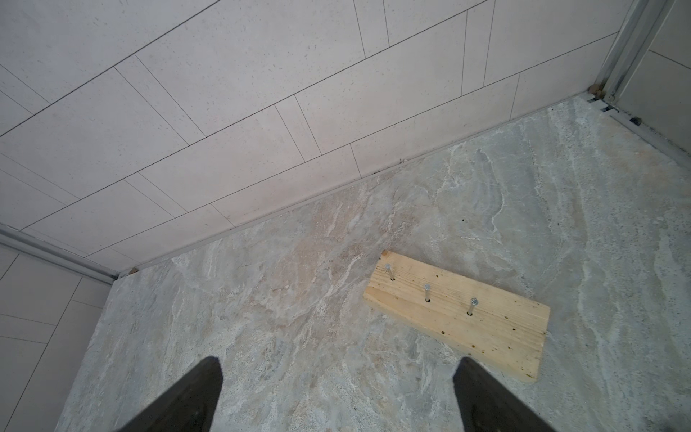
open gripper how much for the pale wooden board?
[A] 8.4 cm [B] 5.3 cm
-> [A]
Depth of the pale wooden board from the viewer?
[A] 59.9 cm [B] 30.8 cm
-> [B]
